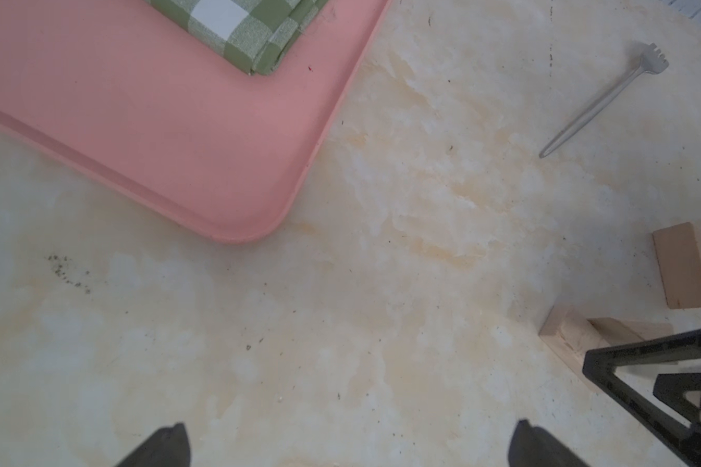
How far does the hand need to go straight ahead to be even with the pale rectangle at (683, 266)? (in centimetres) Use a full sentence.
The pale rectangle at (683, 266) lies ahead of the gripper tips, along the gripper axis, by 17.8 cm.
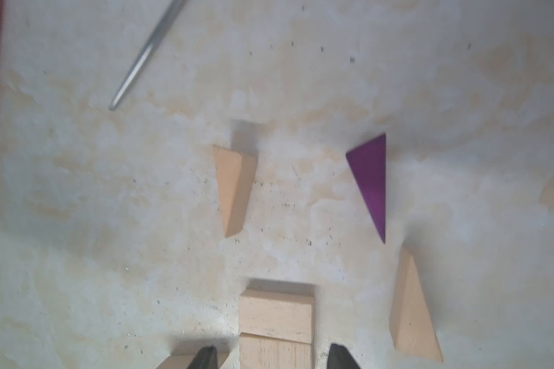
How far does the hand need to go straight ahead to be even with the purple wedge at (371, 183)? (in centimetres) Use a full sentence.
The purple wedge at (371, 183) lies ahead of the gripper tips, along the gripper axis, by 8.4 cm.
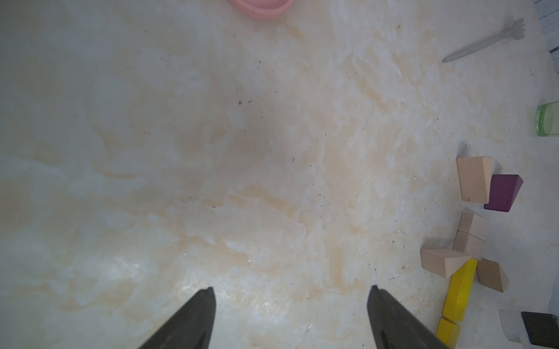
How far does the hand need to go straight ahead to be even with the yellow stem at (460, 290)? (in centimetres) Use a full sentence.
The yellow stem at (460, 290) lies ahead of the gripper tips, along the gripper axis, by 11.7 cm.
